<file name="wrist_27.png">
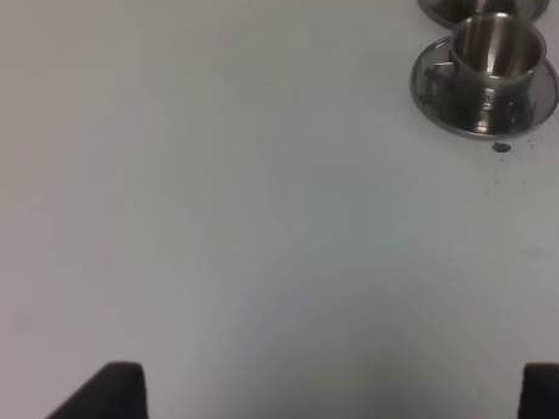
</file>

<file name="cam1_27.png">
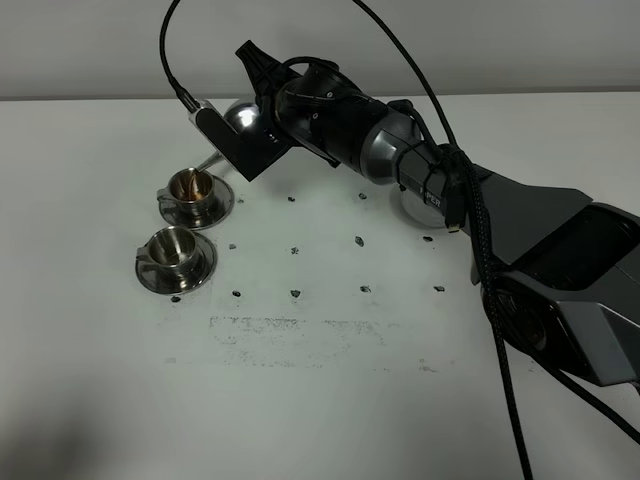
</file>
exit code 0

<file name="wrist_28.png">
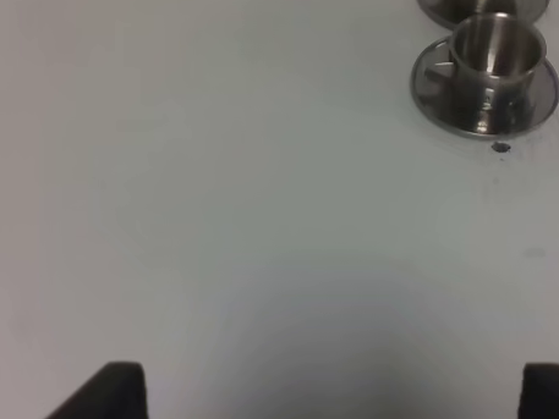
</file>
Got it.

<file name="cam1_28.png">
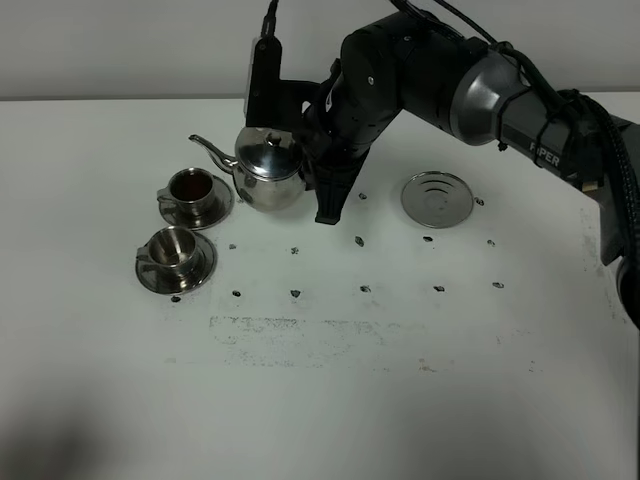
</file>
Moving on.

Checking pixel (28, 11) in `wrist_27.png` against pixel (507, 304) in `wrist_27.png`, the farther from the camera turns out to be pixel (28, 11) in `wrist_27.png`.
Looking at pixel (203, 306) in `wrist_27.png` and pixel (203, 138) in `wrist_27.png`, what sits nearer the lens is pixel (203, 306) in `wrist_27.png`.
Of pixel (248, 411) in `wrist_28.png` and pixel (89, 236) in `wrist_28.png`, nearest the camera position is pixel (248, 411) in `wrist_28.png`.
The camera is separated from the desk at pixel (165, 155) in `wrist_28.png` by 45 cm.
